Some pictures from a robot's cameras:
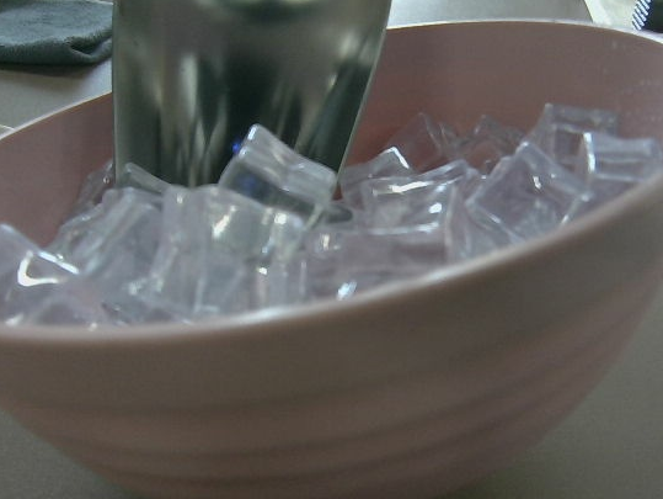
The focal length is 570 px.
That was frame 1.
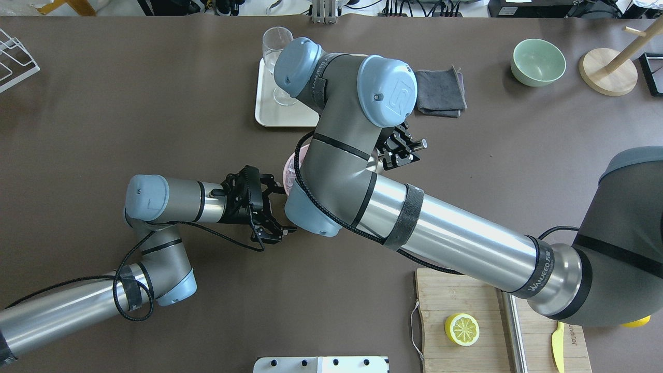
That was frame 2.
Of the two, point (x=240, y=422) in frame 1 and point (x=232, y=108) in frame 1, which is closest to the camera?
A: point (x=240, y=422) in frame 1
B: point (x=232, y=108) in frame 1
A: point (x=240, y=422) in frame 1

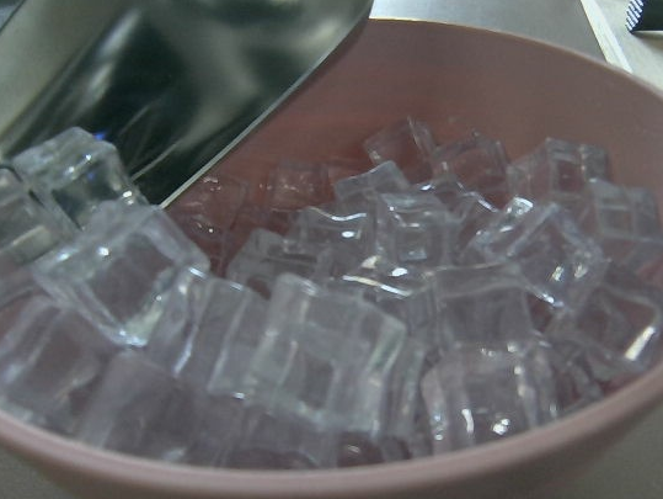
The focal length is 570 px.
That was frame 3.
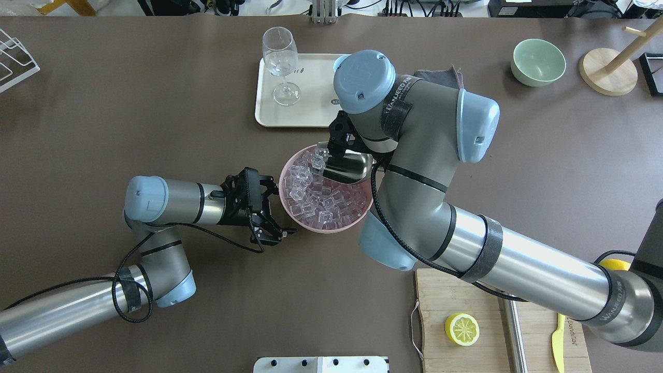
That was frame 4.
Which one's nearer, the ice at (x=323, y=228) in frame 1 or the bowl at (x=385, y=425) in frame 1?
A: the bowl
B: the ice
A: the bowl

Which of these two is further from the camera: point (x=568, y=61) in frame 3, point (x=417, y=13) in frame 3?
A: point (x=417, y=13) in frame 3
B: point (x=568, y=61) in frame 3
A: point (x=417, y=13) in frame 3

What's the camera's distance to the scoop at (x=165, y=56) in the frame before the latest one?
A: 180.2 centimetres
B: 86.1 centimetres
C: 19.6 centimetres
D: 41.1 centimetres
C: 19.6 centimetres

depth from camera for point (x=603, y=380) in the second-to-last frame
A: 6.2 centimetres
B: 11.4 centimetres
B: 11.4 centimetres

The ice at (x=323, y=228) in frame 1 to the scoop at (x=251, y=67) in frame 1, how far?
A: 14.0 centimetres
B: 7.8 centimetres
B: 7.8 centimetres

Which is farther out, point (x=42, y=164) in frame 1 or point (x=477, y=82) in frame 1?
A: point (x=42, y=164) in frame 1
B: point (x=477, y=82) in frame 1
B: point (x=477, y=82) in frame 1

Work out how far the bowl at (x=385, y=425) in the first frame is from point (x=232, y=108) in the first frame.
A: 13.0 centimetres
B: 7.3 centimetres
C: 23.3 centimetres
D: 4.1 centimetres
A: 13.0 centimetres

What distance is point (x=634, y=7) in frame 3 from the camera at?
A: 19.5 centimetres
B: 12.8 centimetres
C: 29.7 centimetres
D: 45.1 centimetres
D: 45.1 centimetres

